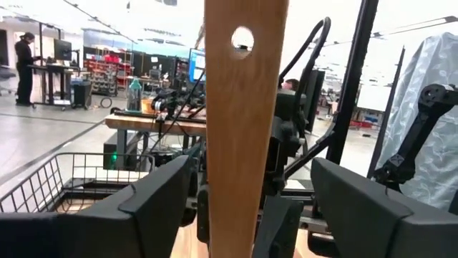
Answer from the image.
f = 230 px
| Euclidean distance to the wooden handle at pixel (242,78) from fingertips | 5 centimetres |
